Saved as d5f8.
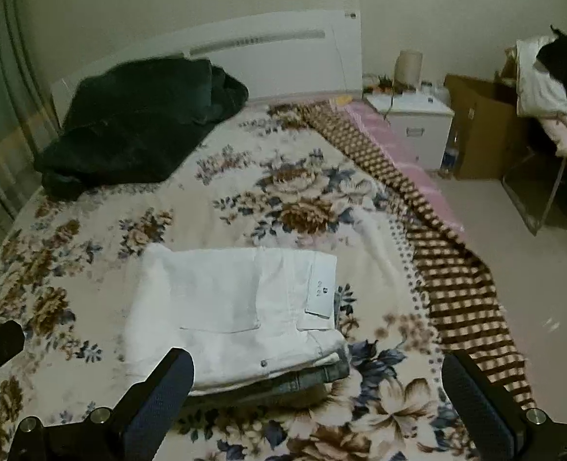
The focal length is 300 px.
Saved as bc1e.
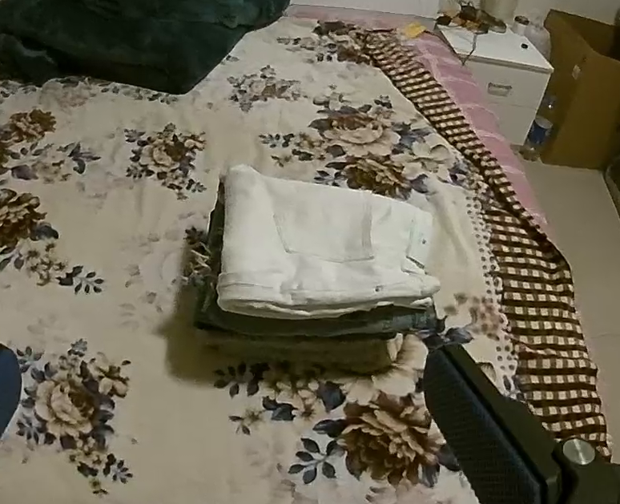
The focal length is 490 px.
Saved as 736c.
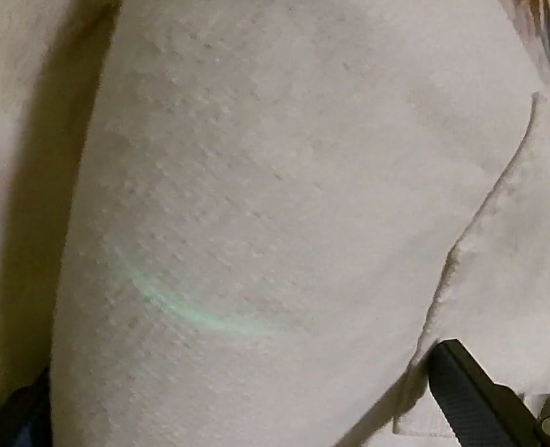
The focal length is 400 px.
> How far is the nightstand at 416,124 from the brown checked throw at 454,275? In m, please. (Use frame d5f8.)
about 1.08 metres
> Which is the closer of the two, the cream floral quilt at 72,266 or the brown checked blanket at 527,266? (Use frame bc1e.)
the cream floral quilt
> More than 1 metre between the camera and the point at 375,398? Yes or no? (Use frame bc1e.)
no
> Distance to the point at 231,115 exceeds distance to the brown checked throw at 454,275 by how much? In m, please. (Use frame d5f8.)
about 0.73 metres
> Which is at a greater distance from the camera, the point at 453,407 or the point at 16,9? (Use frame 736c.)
the point at 453,407
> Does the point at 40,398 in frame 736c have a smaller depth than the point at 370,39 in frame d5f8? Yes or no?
yes
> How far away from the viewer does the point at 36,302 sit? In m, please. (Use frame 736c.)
about 0.08 metres
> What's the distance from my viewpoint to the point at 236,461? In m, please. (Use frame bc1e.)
about 0.63 metres
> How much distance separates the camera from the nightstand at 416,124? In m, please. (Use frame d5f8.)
about 1.37 metres
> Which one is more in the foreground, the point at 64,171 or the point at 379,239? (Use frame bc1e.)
the point at 379,239
